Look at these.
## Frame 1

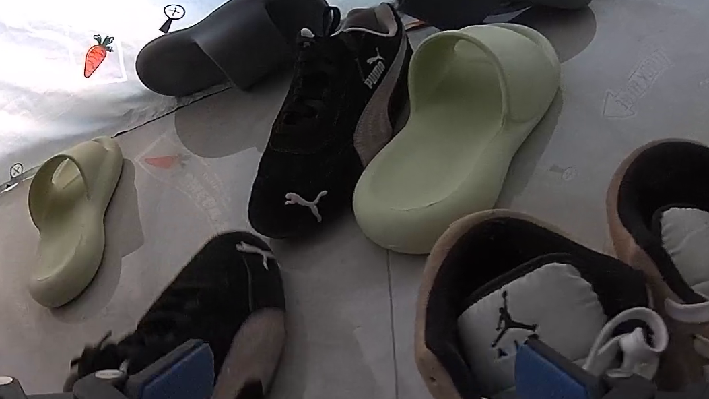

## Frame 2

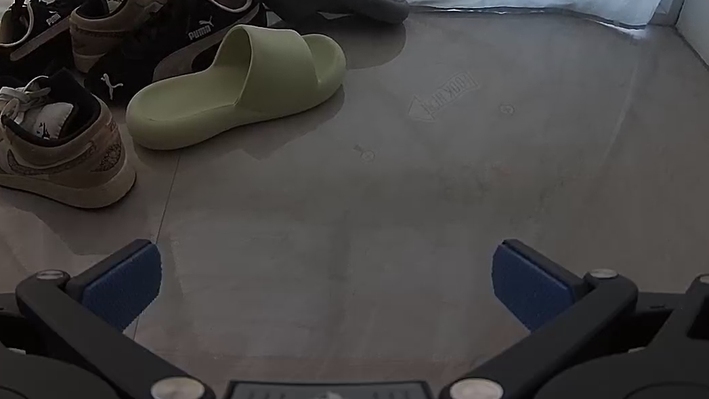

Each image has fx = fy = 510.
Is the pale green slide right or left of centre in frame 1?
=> right
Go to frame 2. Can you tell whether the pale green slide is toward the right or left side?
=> left
